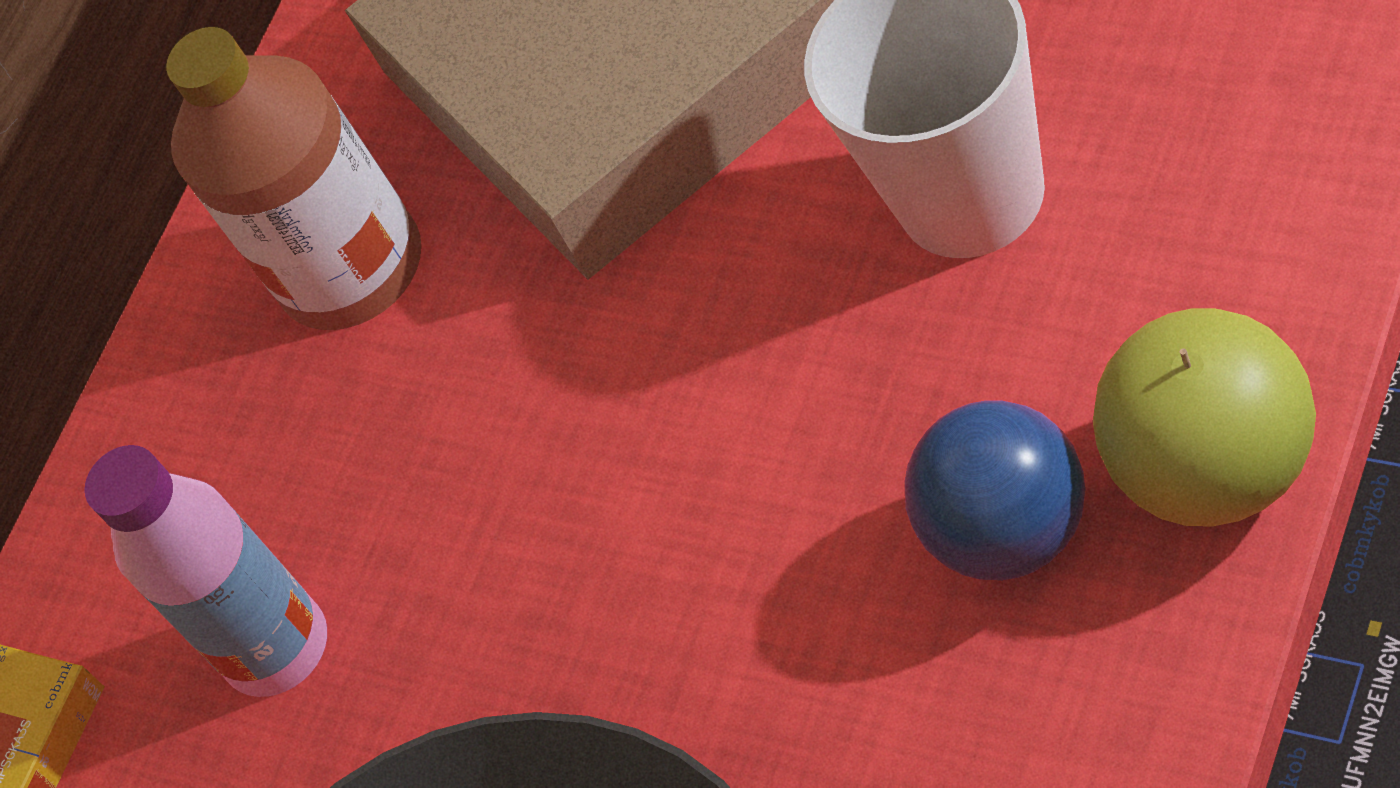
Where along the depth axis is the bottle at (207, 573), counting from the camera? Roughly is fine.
Approx. 1.15 m

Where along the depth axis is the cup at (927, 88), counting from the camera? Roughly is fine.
Approx. 1.24 m

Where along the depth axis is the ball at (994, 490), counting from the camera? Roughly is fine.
Approx. 1.11 m

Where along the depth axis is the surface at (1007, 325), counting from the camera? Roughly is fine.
Approx. 1.22 m

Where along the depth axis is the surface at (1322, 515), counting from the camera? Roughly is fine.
Approx. 1.13 m

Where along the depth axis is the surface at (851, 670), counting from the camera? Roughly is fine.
Approx. 1.16 m

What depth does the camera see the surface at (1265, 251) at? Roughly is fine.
Approx. 1.20 m

